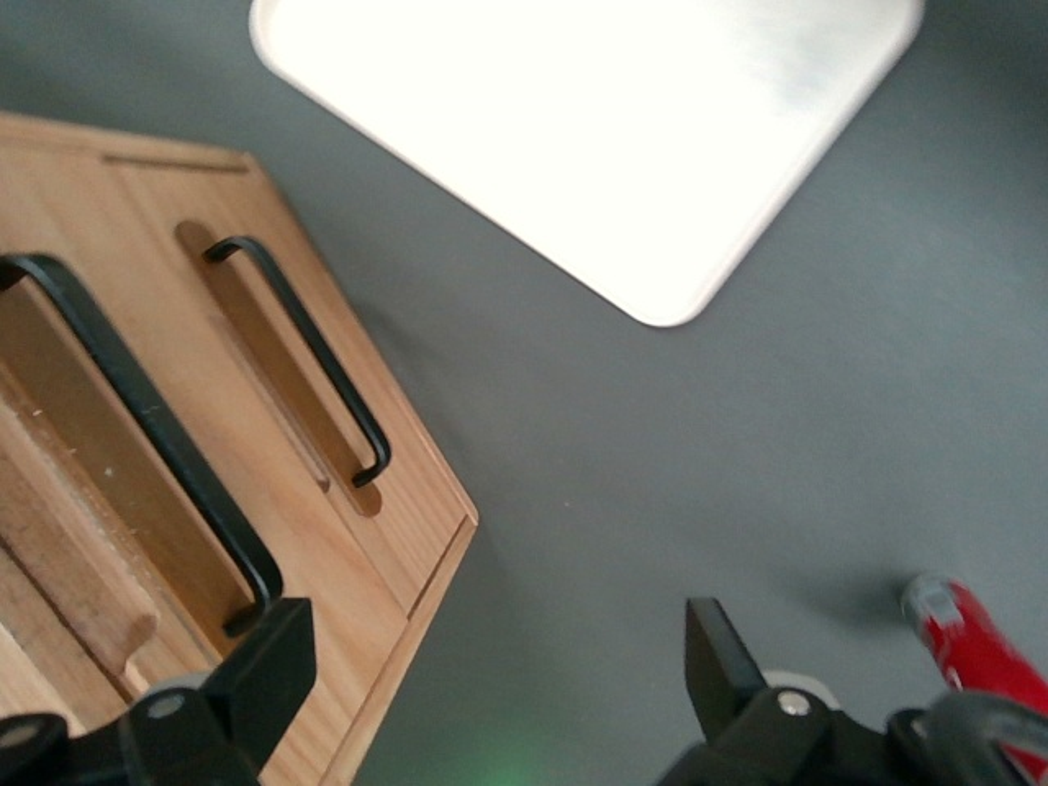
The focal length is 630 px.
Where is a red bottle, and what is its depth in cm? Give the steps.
Pixel: (976, 631)
Opposite edges: (944, 677), (999, 631)
Span in pixels = √((999 - 944)² + (677 - 631)²) = 72 px
True span ≈ 5.1 cm
Depth = focal length · true span / span in pixels = 630 · 5.1 / 72 = 44.6 cm
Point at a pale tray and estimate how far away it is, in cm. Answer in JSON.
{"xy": [605, 113], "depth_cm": 43.5}
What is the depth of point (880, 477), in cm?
48.0
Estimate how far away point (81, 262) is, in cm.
28.7
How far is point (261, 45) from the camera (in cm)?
45.4
